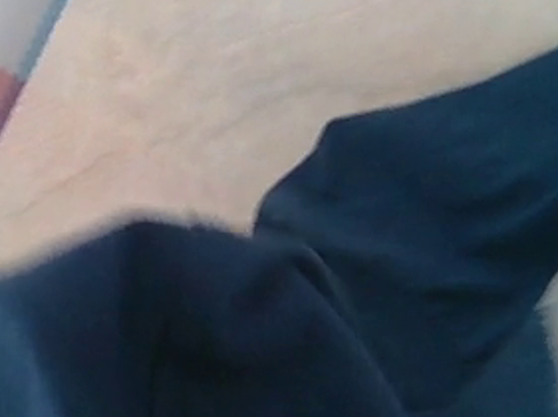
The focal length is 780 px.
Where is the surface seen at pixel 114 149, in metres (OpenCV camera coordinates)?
(-0.111, -0.039, 0.520)

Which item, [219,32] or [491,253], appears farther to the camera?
[219,32]

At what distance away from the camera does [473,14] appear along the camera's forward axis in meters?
0.37

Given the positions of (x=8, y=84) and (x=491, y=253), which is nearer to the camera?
(x=491, y=253)

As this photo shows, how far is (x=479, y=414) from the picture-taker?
0.26 m

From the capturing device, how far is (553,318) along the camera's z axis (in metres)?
0.26

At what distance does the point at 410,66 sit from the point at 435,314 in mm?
133

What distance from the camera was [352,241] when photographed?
0.32 m

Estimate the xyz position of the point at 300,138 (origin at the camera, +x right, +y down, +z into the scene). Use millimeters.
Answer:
(10, -35, 407)

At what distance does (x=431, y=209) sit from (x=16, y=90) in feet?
1.68

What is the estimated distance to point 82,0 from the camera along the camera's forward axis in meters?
0.64

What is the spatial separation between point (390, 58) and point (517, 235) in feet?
0.43

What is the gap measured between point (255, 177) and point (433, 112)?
0.11 meters

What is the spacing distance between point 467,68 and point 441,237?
0.09 meters

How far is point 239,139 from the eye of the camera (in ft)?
1.43

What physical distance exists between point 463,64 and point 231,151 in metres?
0.14

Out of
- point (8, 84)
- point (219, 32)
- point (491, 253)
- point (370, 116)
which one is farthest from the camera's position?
point (8, 84)

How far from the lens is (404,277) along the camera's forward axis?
30.4cm

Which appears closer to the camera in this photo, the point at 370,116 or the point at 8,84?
the point at 370,116

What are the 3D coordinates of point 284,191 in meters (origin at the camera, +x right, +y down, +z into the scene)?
(0.002, -0.007, 0.364)

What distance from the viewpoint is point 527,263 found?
0.938 ft

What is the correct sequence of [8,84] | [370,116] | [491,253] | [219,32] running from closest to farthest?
[491,253], [370,116], [219,32], [8,84]

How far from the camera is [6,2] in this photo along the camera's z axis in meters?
0.69
